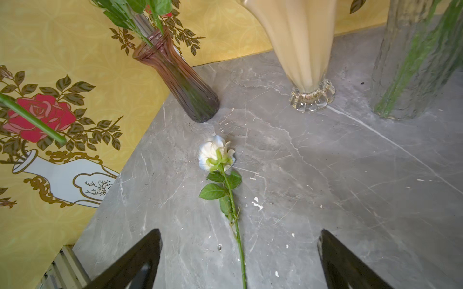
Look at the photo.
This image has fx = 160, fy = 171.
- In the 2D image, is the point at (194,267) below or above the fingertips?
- Below.
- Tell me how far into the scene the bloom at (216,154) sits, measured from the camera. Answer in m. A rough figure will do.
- Around 0.34 meters.
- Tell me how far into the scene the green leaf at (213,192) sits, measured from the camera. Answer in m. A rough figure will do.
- Around 0.31 meters.
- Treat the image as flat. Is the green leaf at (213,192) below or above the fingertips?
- Above.
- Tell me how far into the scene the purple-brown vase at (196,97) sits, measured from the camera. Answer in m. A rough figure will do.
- Around 0.43 meters.
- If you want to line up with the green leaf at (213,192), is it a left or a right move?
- Left.
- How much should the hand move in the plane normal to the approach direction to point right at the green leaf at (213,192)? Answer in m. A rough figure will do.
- 0.05 meters left and 0.12 meters down.
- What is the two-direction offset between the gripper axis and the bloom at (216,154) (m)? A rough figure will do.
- 0.04 meters left and 0.08 meters down.
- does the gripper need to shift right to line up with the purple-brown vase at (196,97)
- No.
